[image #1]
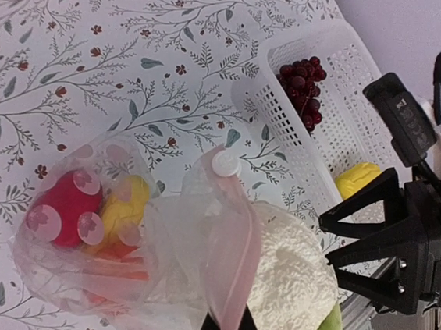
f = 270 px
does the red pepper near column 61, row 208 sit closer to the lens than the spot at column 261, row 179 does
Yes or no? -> Yes
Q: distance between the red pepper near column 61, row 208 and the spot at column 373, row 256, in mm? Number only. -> 255
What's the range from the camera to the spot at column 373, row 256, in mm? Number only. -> 133
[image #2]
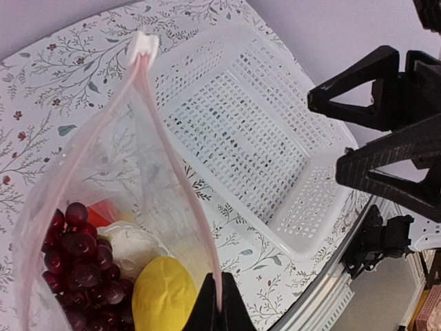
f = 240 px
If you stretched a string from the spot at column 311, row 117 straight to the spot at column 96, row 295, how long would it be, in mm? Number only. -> 443
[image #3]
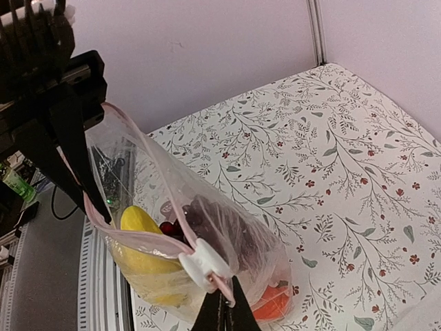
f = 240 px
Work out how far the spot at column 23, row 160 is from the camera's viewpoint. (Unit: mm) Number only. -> 1006
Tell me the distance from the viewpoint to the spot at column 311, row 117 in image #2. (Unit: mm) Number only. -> 430
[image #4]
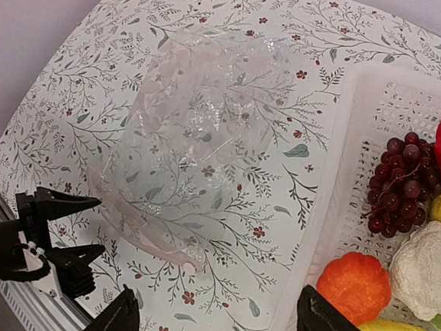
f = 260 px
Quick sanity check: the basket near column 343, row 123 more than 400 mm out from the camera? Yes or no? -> No
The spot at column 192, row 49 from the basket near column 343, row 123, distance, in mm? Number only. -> 313
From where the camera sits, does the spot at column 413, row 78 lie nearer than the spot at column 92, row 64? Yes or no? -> Yes
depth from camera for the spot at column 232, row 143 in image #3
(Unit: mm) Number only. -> 562
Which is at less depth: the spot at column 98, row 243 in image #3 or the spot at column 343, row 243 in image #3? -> spot at column 343, row 243 in image #3
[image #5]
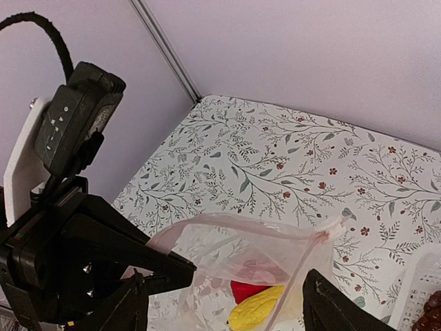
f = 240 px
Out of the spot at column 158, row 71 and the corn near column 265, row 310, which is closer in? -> corn near column 265, row 310
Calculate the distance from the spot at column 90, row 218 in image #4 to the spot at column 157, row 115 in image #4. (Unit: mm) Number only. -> 196
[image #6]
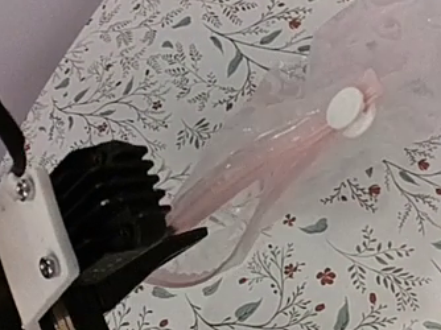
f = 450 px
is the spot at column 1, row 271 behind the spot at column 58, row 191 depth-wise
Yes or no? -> Yes
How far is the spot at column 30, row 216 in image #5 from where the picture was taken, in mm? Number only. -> 94
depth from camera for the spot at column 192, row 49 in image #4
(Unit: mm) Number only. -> 431
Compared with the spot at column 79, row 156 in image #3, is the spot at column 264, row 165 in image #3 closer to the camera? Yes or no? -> No
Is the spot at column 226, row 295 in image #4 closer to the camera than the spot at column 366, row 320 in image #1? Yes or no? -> Yes
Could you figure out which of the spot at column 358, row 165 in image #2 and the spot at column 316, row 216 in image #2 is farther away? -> spot at column 316, row 216 in image #2
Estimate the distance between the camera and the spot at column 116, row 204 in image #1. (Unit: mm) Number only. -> 263
